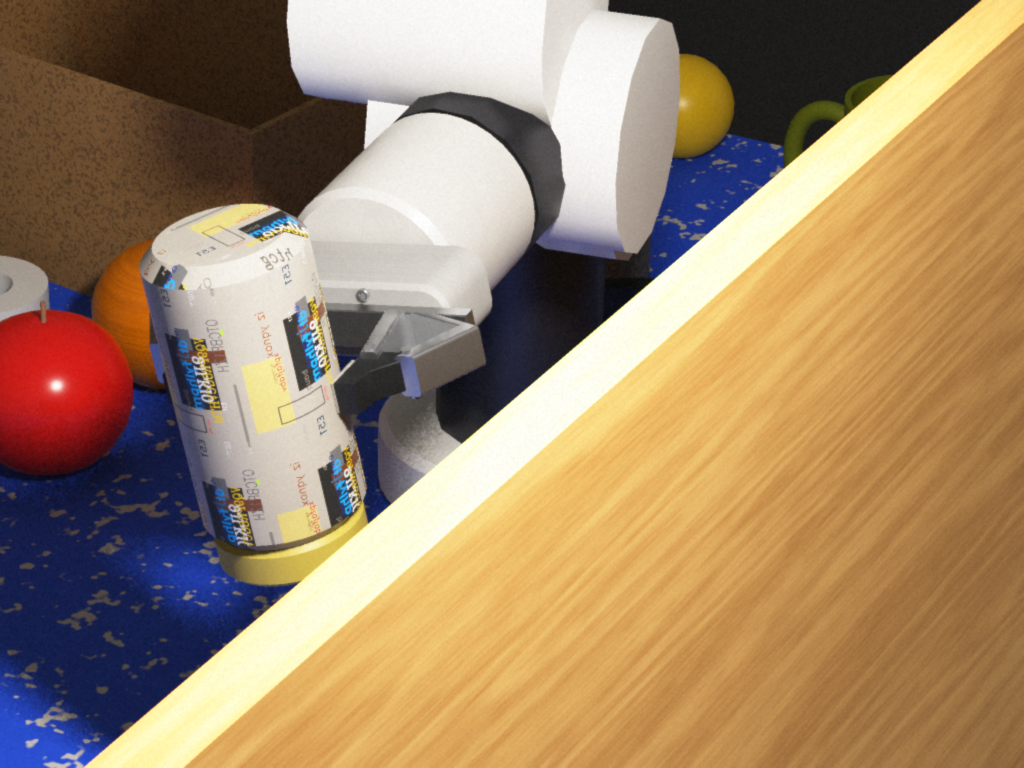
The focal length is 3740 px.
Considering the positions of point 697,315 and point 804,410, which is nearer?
point 697,315

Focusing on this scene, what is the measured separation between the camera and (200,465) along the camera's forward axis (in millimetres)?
1349

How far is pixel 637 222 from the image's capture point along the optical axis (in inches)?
60.28

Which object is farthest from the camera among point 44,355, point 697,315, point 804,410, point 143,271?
point 44,355

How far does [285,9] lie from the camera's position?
2006mm

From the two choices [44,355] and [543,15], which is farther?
[44,355]

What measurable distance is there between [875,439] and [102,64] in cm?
94.3

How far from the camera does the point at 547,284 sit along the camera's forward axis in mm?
1642

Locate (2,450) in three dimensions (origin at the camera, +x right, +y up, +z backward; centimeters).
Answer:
(-23.1, -3.0, -169.8)

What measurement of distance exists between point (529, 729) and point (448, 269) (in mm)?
364

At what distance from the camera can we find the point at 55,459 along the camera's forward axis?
1697mm

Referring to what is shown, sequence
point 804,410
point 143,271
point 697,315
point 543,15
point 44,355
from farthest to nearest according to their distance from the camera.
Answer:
point 44,355, point 543,15, point 143,271, point 804,410, point 697,315

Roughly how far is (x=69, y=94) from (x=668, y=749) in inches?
30.74

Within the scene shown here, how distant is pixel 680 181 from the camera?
6.634 ft

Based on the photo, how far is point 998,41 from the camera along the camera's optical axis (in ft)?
4.175

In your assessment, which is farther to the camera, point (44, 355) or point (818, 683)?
point (44, 355)

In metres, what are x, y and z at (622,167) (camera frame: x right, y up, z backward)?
(0.044, 0.086, -1.492)

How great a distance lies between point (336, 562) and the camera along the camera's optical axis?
0.961 metres

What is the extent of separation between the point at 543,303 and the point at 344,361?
21.1 cm

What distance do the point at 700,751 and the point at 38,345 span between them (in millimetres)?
594

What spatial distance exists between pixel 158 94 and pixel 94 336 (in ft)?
1.342

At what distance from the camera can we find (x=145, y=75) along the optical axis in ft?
6.857

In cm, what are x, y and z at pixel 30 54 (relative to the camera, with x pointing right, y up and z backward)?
(-26.8, 18.4, -208.6)
